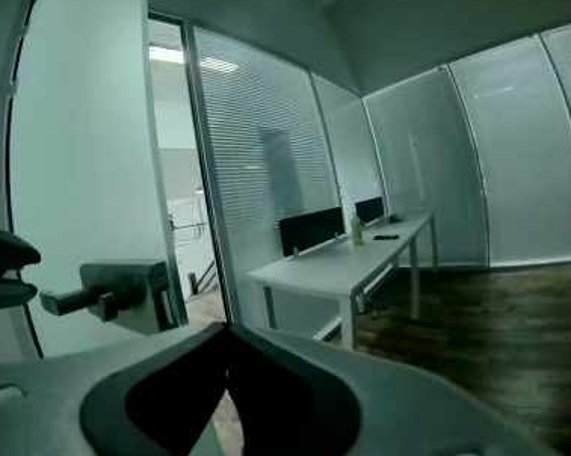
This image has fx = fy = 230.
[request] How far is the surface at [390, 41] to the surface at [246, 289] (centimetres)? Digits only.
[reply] 313.0
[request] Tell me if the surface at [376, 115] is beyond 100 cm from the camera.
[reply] yes
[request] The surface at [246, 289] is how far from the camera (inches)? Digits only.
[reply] 48.6
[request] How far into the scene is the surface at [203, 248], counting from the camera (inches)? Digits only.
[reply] 110.7
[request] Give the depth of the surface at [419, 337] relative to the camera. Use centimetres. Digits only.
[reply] 153.0
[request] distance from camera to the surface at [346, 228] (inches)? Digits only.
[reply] 79.6
